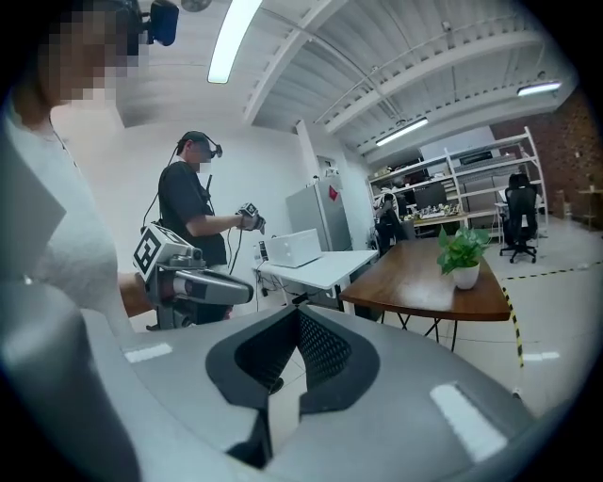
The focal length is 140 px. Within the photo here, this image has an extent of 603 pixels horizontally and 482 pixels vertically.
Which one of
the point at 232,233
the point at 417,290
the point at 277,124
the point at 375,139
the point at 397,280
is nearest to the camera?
the point at 417,290

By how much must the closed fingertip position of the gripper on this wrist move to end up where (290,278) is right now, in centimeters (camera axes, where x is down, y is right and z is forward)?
(19.2, -3.8, 78.2)

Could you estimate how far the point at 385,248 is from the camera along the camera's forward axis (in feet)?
8.058

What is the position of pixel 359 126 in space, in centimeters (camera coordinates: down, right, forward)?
(-244.8, 133.2, 249.4)

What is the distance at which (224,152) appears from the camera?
1.525 meters

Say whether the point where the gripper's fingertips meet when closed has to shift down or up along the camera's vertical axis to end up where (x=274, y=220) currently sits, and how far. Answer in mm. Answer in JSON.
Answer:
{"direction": "up", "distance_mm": 294}

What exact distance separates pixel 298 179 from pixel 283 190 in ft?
1.221

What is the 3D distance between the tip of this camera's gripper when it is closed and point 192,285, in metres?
0.126

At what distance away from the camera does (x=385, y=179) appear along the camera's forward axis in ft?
10.493

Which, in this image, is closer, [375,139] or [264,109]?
[264,109]

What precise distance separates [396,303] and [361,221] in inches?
105.99

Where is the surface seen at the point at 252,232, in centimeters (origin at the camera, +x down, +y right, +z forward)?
(-7.7, -52.4, 163.5)

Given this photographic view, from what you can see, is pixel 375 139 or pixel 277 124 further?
pixel 375 139

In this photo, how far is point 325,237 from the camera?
1.532 m

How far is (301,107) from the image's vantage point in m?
1.819

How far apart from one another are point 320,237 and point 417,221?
5.974 ft

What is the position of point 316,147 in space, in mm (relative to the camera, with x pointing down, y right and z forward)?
(-1557, 308, 2168)

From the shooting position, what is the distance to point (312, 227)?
164.1cm

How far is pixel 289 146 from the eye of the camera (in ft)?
6.977

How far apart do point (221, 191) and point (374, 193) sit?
3490mm

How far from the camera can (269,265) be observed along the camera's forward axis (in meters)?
1.335

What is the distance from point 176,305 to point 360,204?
10.993ft

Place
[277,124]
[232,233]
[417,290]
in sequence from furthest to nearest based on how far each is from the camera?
[277,124] → [232,233] → [417,290]

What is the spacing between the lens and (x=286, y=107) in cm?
175.7

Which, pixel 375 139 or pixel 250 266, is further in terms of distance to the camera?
pixel 375 139

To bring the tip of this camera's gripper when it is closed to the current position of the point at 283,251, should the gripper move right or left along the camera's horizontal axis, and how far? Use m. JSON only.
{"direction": "left", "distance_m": 0.109}

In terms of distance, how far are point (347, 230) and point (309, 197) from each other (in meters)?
0.647
